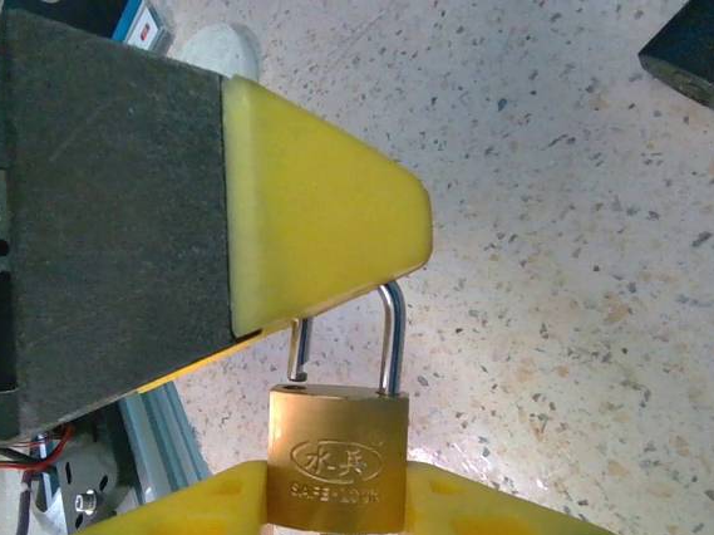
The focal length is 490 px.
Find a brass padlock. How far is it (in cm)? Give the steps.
Position in the image: (336, 436)
Edge pixels: (270, 405), (408, 410)
Span in the image = sqrt((408 - 270)^2 + (410 - 405)^2) = 138 px
Physical span: about 2.5 cm
Depth = focal length * physical span / span in the image = 490 * 2.5 / 138 = 8.9 cm
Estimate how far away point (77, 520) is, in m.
0.283
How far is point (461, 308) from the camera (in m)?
0.154
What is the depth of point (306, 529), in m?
0.085
